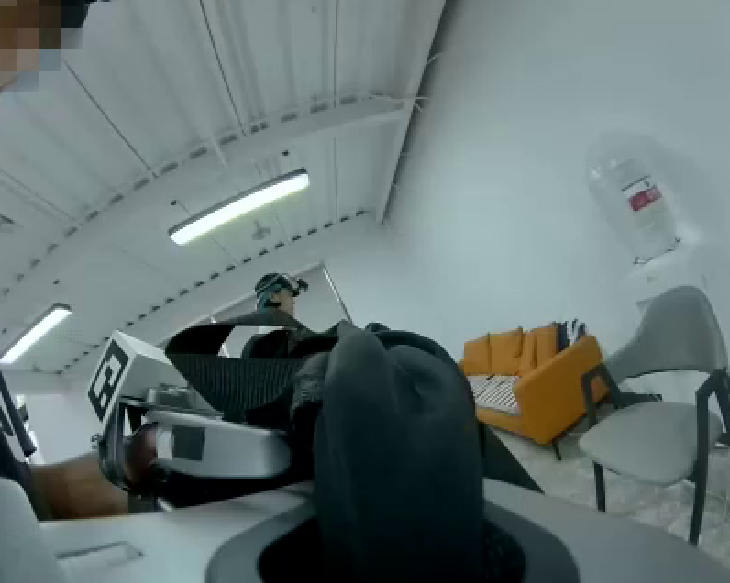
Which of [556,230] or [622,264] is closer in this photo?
[622,264]

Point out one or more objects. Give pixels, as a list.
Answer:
- chair (664, 407)
- bag (387, 462)

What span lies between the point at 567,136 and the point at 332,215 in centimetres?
283.7

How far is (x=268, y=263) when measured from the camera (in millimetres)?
3633

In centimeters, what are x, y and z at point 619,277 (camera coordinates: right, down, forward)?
(128.5, -11.9, 109.4)

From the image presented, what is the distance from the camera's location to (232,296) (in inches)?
137.43

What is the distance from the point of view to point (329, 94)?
6.380 feet

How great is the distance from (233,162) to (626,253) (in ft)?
8.06

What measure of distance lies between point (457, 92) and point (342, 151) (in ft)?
3.92

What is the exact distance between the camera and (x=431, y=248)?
294.9 centimetres

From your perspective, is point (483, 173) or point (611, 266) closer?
point (611, 266)

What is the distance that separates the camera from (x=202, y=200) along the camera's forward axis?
2.32 meters

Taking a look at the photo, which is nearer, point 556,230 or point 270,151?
point 556,230

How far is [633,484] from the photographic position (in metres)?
0.66

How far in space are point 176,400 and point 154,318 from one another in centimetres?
408.4

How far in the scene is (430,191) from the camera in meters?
2.59

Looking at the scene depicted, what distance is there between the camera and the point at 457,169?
2.09 m

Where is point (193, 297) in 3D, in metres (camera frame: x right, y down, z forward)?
(-2.234, 0.031, 3.418)
